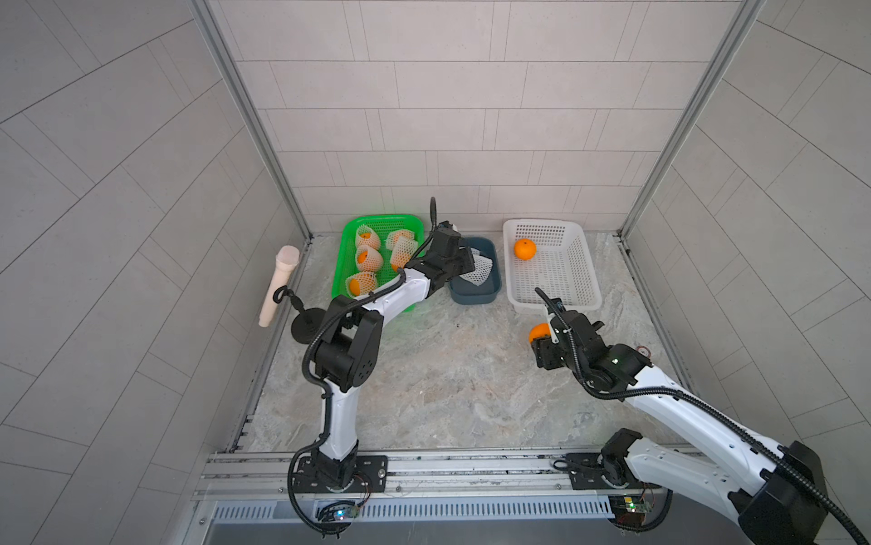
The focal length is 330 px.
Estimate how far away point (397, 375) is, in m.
0.89
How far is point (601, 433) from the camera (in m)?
0.80
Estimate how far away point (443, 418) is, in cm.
82.2
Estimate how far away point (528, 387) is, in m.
0.87
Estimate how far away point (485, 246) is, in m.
1.12
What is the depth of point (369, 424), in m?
0.81
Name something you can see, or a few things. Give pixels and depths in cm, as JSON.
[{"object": "orange front right", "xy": [525, 249], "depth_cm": 112.2}, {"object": "beige microphone", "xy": [287, 256], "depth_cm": 76.3}]
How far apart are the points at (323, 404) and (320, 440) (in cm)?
9.7
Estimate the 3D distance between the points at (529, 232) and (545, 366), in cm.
54.3
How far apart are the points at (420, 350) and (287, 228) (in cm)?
63.9
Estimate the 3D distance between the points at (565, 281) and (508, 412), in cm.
46.0
